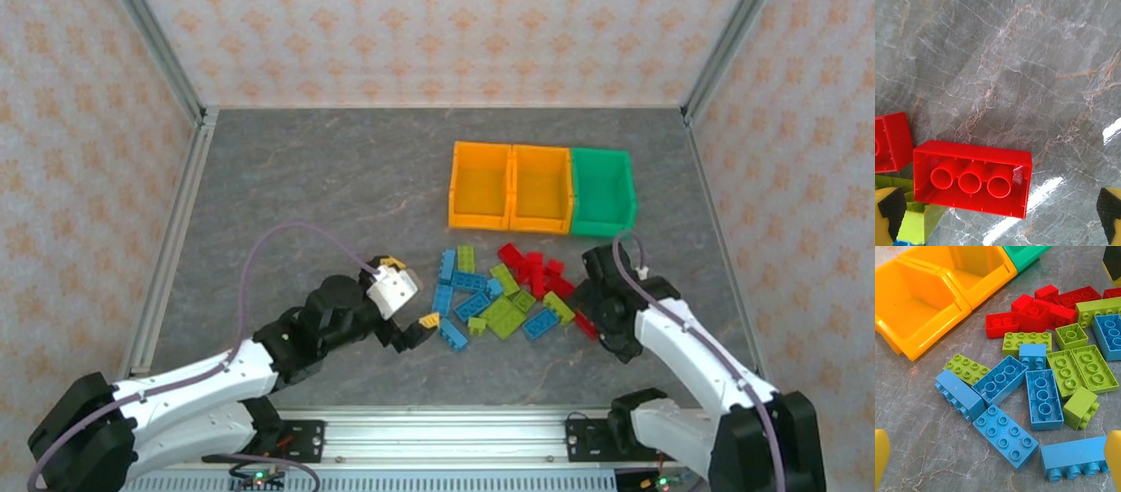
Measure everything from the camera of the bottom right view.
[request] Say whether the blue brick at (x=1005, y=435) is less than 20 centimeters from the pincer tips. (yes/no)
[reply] Yes.
